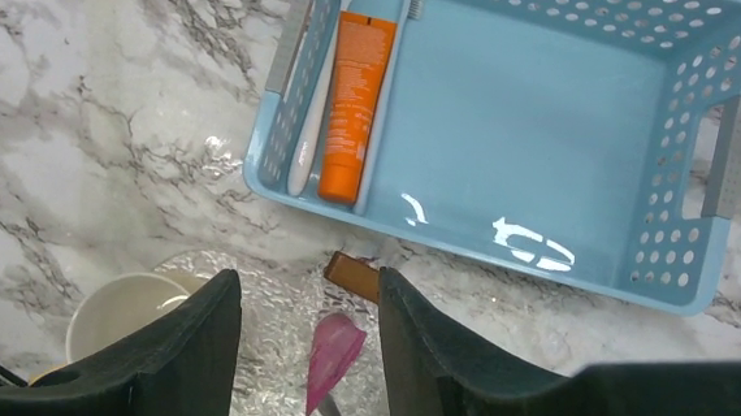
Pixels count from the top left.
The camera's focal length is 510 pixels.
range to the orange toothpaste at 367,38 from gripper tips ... 11.5 in.
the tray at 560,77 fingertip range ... 13.4 in.
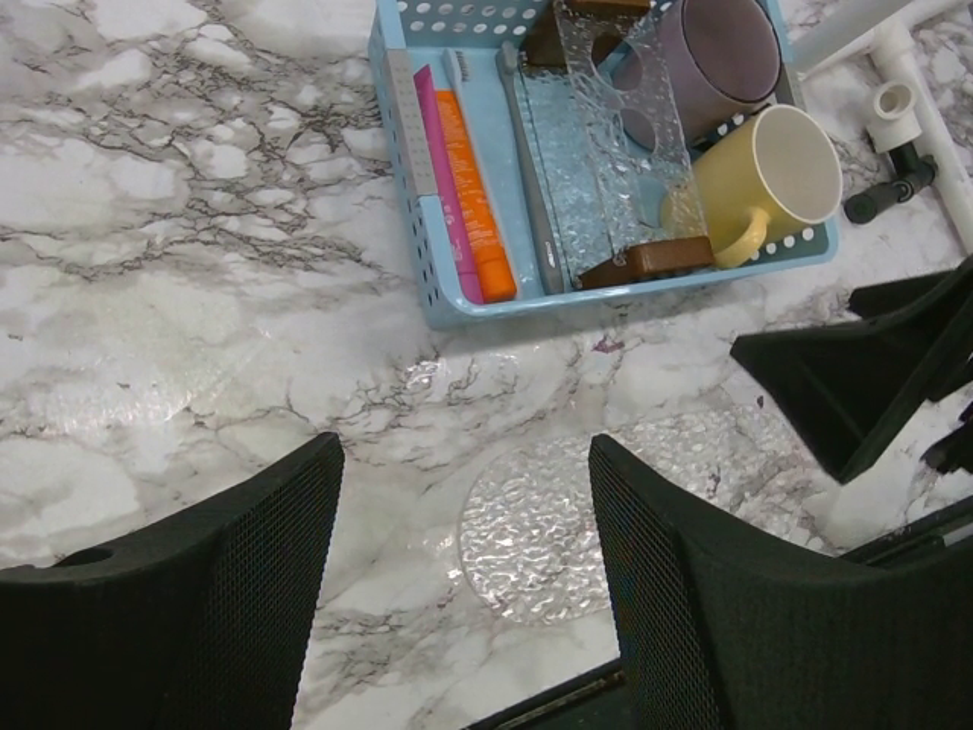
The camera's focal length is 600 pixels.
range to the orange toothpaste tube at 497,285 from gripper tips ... 9.0 in.
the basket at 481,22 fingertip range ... 13.7 in.
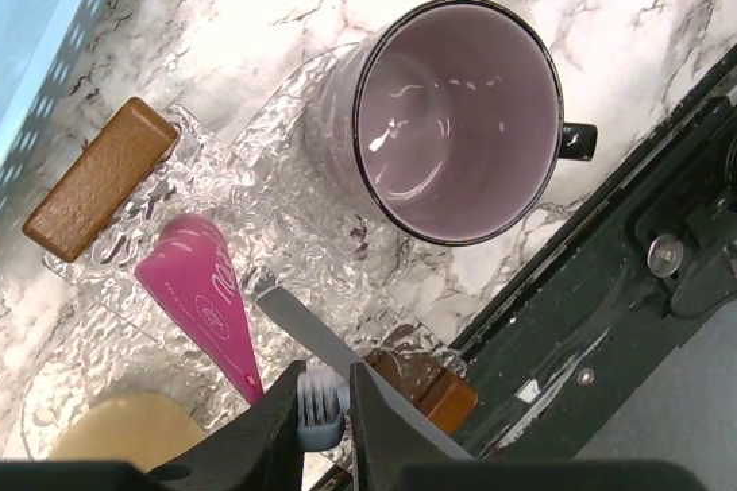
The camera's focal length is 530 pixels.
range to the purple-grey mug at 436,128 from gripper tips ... 7.0 in.
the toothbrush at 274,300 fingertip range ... 3.1 in.
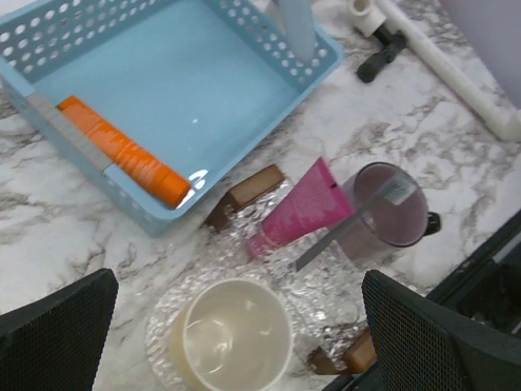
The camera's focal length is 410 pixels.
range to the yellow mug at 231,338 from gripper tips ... 9.9 in.
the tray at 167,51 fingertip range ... 15.8 in.
